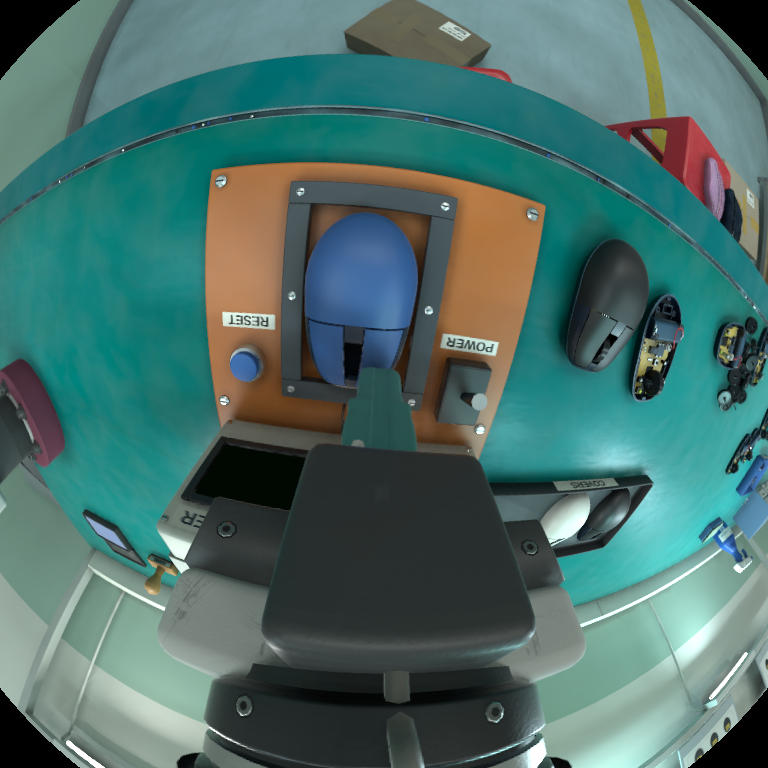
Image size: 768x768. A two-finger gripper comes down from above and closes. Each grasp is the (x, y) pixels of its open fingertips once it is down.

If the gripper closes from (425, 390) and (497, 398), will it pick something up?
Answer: Yes

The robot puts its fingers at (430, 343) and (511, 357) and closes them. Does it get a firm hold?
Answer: No

